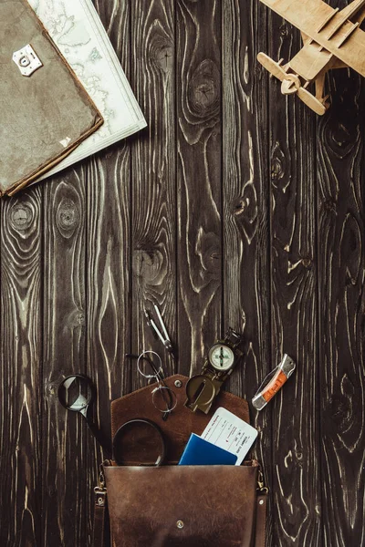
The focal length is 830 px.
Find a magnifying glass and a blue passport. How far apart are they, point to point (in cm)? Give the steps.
Magnifying glass: at (82, 403), depth: about 140.9 cm
Blue passport: at (205, 453), depth: about 137.7 cm
Difference across the image: about 22.3 cm
Depth difference = 140.9 - 137.7 = 3.2 cm
Distance = sqrt(difference across the image^2 + depth difference^2) = sqrt(22.3^2 + 3.2^2) = 22.5 cm
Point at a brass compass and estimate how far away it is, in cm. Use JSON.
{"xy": [213, 372], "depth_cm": 139.2}
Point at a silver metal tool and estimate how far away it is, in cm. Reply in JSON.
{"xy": [157, 331], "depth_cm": 140.1}
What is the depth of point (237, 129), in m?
1.410
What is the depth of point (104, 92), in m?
1.405
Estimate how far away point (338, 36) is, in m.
1.254
